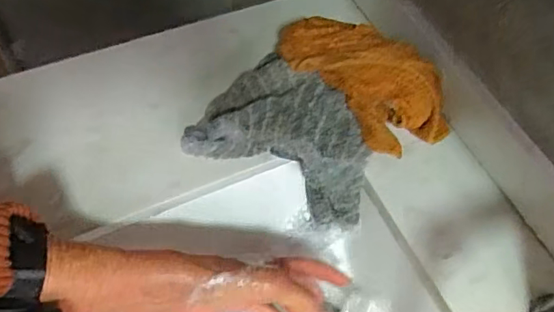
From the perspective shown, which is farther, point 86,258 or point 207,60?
point 207,60

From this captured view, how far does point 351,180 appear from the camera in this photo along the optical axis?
44.7cm

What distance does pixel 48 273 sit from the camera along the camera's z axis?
13.14 inches

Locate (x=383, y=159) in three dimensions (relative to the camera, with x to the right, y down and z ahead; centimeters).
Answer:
(9.4, 0.3, 45.4)

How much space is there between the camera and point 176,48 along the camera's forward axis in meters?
0.50

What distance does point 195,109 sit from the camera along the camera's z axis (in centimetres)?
46.0

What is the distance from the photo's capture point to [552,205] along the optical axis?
0.40m

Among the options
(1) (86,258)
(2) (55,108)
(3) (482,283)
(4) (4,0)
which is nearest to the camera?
(1) (86,258)

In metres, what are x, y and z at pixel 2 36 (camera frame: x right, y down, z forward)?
(-0.420, -0.184, 0.798)

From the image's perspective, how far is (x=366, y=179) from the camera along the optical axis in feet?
1.46

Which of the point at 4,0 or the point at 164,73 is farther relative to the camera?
the point at 4,0

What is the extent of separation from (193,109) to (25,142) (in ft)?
0.47

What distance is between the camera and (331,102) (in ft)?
1.43

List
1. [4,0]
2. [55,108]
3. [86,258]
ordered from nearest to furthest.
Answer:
[86,258] < [55,108] < [4,0]

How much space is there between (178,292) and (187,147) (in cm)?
12.4

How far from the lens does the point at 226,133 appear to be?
16.58 inches

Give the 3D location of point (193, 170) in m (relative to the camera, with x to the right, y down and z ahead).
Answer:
(-0.069, 0.012, 0.435)

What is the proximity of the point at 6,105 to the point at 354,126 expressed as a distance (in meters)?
0.31

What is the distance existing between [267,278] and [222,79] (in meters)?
0.19

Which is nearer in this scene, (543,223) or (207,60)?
(543,223)

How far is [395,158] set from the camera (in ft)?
1.48

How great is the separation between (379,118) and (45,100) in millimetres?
297
